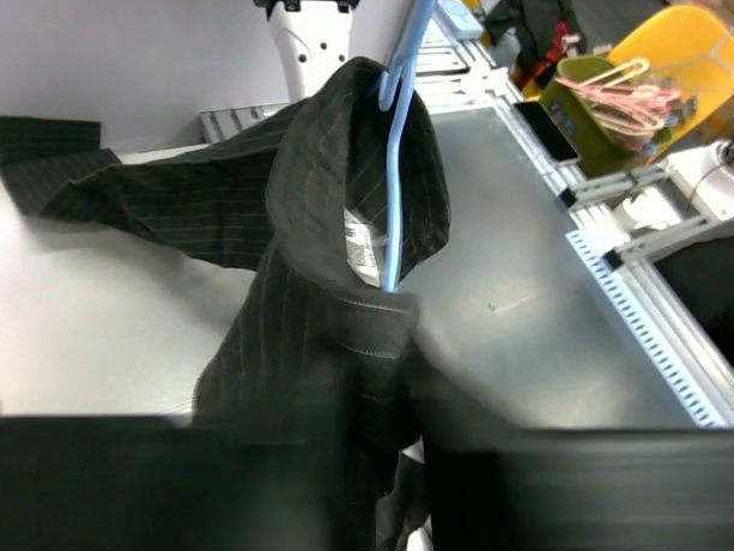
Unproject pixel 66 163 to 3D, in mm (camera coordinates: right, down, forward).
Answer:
(-360, -134, 559)

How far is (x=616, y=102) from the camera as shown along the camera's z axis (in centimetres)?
134.2

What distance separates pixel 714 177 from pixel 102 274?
967 millimetres

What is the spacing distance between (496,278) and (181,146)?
49.3 centimetres

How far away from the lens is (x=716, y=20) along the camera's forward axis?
1.351m

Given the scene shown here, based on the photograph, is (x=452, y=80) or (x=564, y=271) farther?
(x=452, y=80)

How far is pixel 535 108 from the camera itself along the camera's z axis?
2.888 feet

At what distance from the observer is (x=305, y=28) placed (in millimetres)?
397

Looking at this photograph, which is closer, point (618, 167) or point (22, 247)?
point (22, 247)

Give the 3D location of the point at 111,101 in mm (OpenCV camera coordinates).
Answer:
(-319, -218, 583)

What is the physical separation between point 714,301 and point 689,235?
0.118 meters

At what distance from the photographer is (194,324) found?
0.508m

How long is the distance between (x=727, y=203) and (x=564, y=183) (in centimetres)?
30.2

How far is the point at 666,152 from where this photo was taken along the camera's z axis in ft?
4.673

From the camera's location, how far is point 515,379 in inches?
22.93

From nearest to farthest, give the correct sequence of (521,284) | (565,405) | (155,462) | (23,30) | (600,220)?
(155,462)
(23,30)
(565,405)
(521,284)
(600,220)

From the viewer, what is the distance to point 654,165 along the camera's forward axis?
2.843ft
